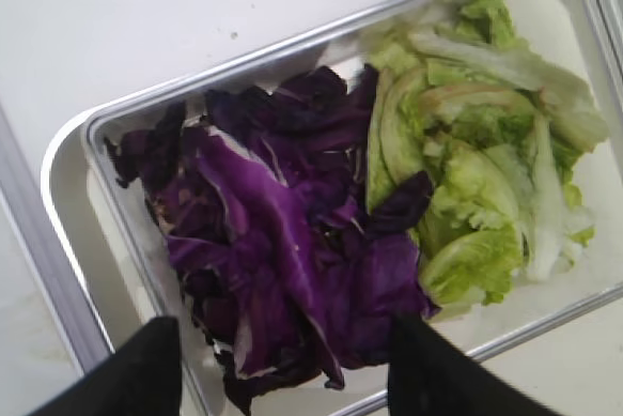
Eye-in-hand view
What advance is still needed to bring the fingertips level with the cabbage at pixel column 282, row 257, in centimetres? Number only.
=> 7.5
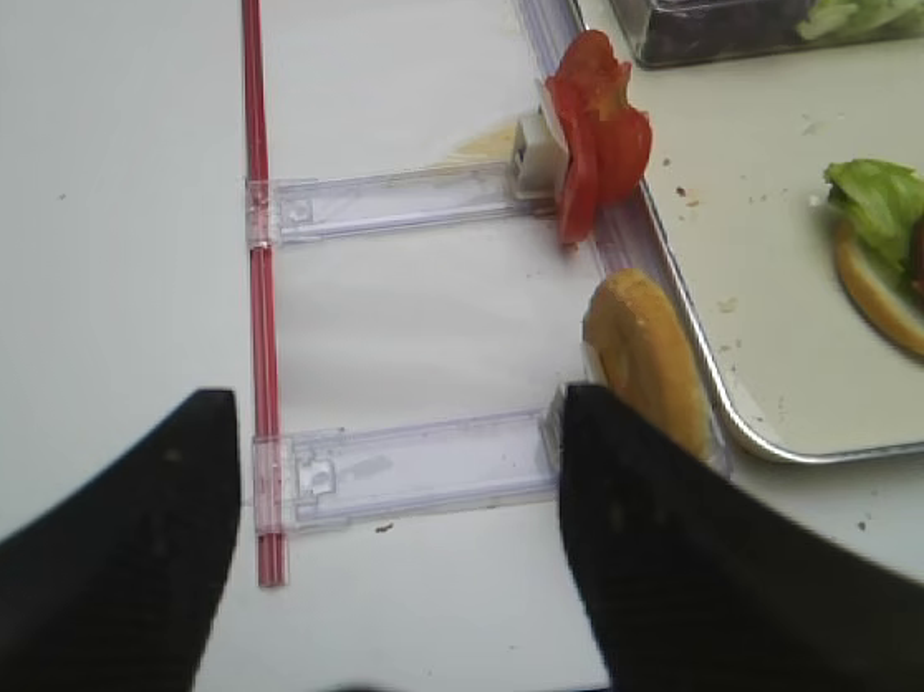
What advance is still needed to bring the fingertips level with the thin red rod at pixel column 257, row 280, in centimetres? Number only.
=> 25.2
